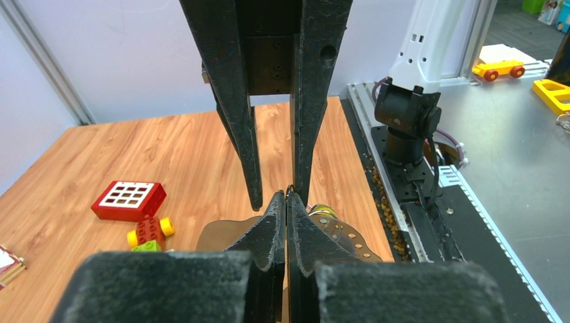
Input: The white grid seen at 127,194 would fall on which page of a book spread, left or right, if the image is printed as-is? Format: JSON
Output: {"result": "left"}
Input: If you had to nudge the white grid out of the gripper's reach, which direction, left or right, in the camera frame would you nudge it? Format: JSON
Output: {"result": "left"}
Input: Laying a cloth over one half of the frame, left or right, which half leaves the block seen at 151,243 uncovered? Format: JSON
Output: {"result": "right"}
